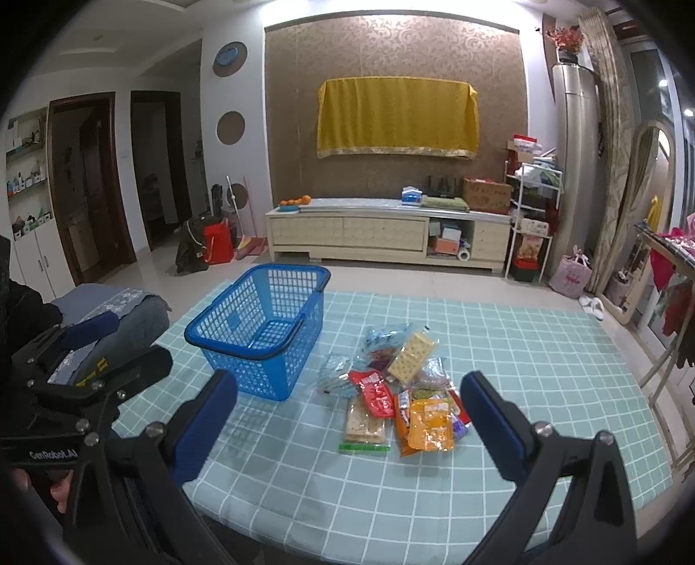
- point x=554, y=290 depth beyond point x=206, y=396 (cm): 137.8
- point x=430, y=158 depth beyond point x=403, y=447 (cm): 138.4
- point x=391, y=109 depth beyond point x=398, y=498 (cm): 124.8
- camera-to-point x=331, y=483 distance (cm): 27.4
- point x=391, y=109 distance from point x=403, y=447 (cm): 192.0
